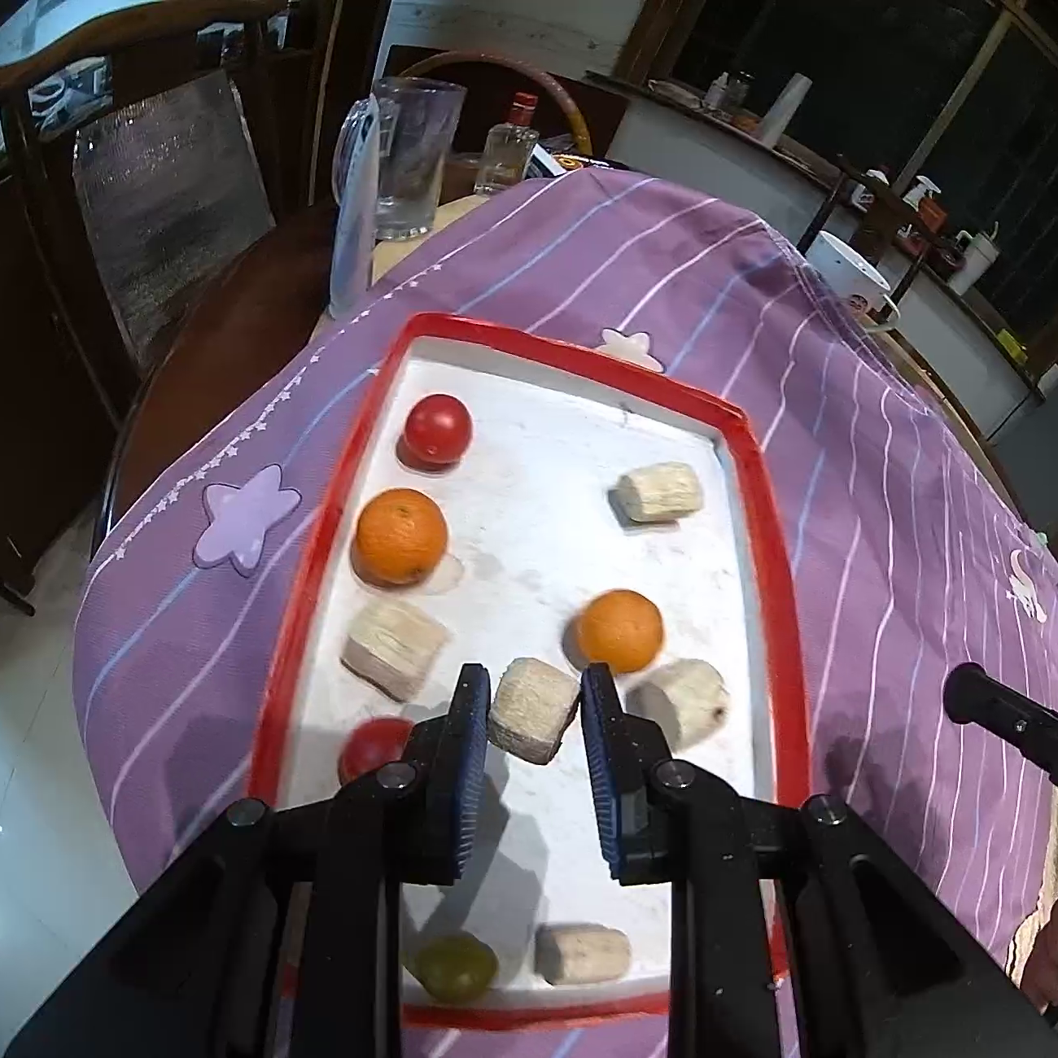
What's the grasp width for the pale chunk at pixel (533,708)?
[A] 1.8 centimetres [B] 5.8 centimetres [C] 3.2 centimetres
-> [A]
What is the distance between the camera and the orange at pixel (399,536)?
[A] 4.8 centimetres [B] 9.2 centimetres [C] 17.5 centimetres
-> [C]
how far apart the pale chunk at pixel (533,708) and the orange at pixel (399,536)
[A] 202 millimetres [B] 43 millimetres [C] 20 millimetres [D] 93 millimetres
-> [D]
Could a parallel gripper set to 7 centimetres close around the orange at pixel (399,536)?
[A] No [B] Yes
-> [B]
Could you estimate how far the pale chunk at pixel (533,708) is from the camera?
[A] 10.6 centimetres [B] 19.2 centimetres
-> [A]
